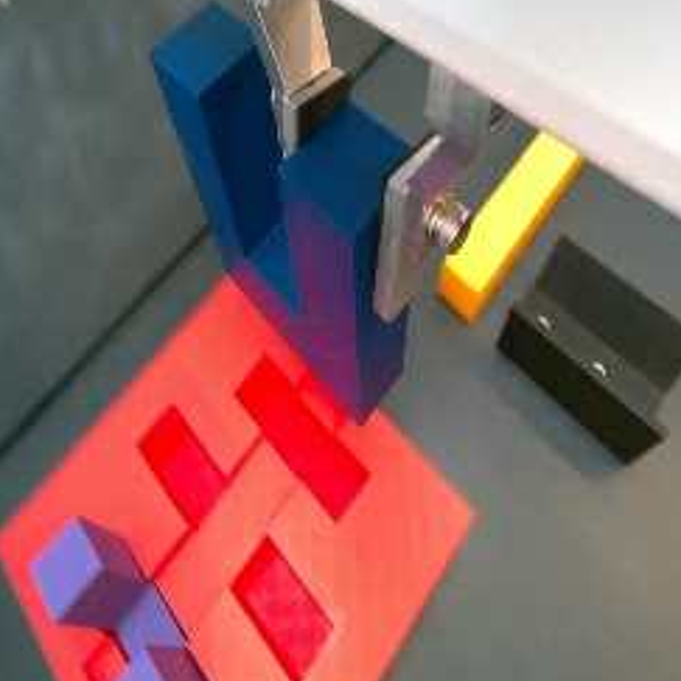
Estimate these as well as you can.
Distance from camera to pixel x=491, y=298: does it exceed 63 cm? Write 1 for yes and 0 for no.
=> 0
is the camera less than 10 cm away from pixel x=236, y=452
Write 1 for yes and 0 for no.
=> 0
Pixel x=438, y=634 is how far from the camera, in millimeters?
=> 307 mm.
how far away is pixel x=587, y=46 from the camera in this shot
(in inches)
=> 2.4 in.
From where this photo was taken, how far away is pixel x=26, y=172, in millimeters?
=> 357 mm.
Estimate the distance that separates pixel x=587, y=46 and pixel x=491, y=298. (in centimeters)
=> 35.6 cm.
